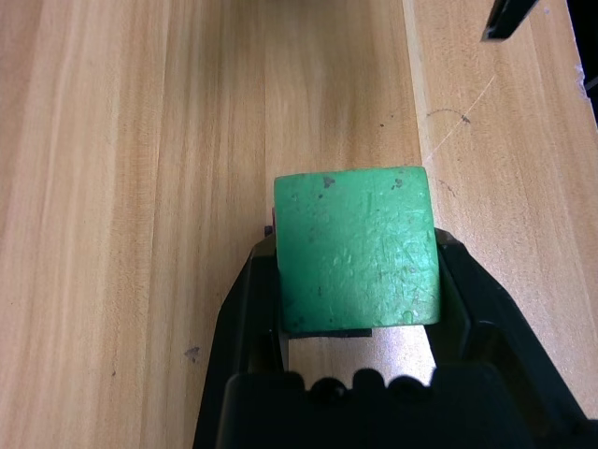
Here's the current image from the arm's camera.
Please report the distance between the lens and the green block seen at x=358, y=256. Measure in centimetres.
Depth: 10.0cm.
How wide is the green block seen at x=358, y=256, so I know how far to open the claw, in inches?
It measures about 1.7in.
